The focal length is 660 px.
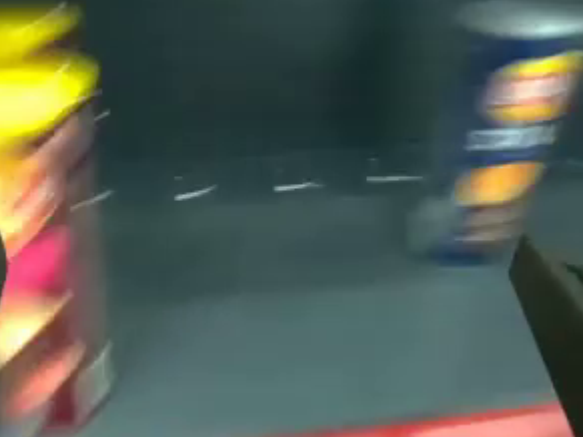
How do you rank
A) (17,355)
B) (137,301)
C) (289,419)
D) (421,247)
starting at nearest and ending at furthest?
(17,355) < (289,419) < (137,301) < (421,247)

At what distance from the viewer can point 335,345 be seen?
0.471 metres

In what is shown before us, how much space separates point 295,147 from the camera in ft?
2.090

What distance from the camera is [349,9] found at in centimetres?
58.7

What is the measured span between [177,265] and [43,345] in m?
0.214

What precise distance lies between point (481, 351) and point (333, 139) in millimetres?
256

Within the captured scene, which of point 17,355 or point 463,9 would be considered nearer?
point 17,355

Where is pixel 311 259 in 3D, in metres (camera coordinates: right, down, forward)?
(0.016, 0.037, 0.567)

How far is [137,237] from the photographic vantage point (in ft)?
1.874

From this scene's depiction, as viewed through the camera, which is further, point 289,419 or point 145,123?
point 145,123

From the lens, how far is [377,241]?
0.603 meters

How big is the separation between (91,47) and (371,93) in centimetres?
25.7

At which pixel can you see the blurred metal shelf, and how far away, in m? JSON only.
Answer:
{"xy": [275, 323], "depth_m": 0.487}

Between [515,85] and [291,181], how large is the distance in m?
0.228

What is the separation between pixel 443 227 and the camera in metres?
0.574

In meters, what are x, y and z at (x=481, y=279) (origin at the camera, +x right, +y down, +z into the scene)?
(0.157, 0.053, 0.567)

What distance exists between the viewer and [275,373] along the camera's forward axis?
0.438 metres

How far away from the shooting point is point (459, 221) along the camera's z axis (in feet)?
1.843
